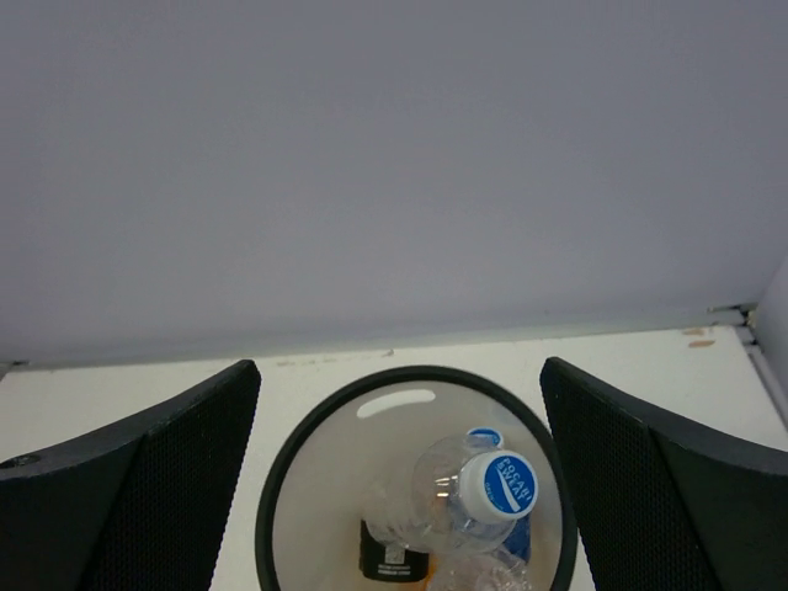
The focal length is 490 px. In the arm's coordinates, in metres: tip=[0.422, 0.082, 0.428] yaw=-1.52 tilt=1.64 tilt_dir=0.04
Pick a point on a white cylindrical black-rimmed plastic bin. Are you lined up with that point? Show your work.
White cylindrical black-rimmed plastic bin: pixel (387, 415)
Spot straight below the gripper: (464, 562)
Gap right in the image ≈ -0.050 m
Gap up in the image ≈ 0.104 m
Image right, in the arm's axes = (cos(yaw), sin(yaw)) = (cos(-1.52), sin(-1.52)) = (0.051, -0.999)
Image up, in the arm's axes = (-sin(yaw), cos(yaw)) = (0.999, 0.051)
Move = gap right × image right + gap up × image up = -0.050 × (0.051, -0.999) + 0.104 × (0.999, 0.051) = (0.101, 0.055) m
Target = tip + move = (0.422, 0.082) + (0.101, 0.055) = (0.523, 0.137) m
Length of the move = √(0.101² + 0.055²) = 0.115 m
Lined up (within 0.02 m)? 0.115 ≥ 0.02, so no
